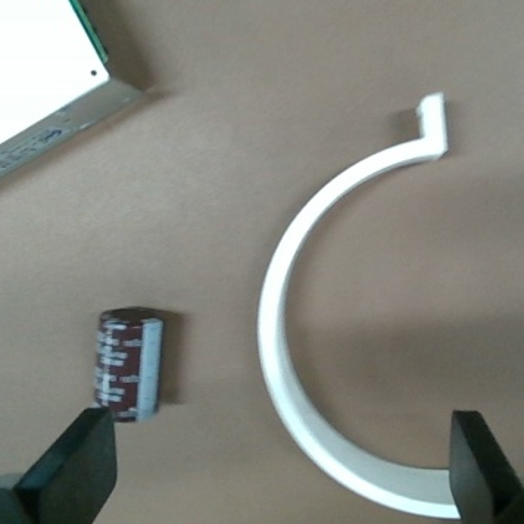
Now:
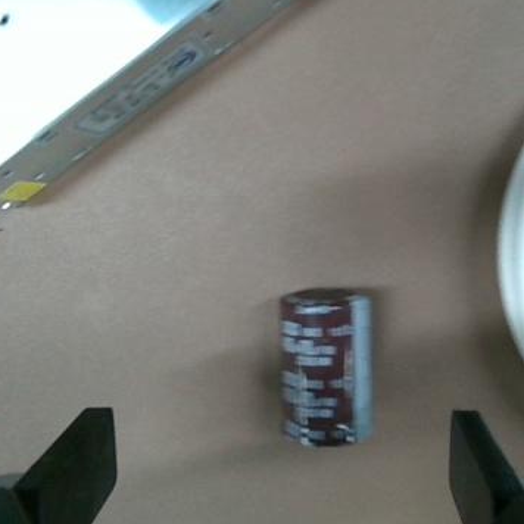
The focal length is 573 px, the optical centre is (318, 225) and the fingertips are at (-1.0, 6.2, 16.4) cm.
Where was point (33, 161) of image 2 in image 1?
out of view
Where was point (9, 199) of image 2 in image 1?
out of view
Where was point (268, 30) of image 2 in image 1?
[123, 114]
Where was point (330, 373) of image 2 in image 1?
[121, 372]
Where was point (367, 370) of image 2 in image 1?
[152, 372]
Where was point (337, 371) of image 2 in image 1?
[127, 371]
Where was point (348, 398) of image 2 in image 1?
[133, 390]
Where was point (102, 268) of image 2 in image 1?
out of view
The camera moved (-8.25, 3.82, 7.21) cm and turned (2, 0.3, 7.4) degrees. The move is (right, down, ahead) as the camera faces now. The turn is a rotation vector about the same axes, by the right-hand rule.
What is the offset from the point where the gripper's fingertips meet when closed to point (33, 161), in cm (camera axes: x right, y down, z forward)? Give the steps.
In image 1: out of view, so can't triangulate
Depth by eye ≈ 18.4 cm
Right of the camera = (x - centre x) * depth / focal length = (33 - 318) * 18.4 / 573 = -9.2 cm
Down from the camera = (y - centre y) * depth / focal length = (161 - 225) * 18.4 / 573 = -2.1 cm
Offset = (right, down, depth) - fingertips = (-9.2, -2.1, 18.4) - (-1.0, 6.2, 16.4) = (-8.2, -8.3, 2.0) cm
Would closing now pinch that exact spot? no
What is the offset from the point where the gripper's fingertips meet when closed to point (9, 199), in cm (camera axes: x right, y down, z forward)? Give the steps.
In image 1: out of view, so can't triangulate
Depth by eye ≈ 19.9 cm
Right of the camera = (x - centre x) * depth / focal length = (9 - 318) * 19.9 / 573 = -10.7 cm
Down from the camera = (y - centre y) * depth / focal length = (199 - 225) * 19.9 / 573 = -0.9 cm
Offset = (right, down, depth) - fingertips = (-10.7, -0.9, 19.9) - (-1.0, 6.2, 16.4) = (-9.7, -7.1, 3.5) cm
Would closing now pinch that exact spot? no
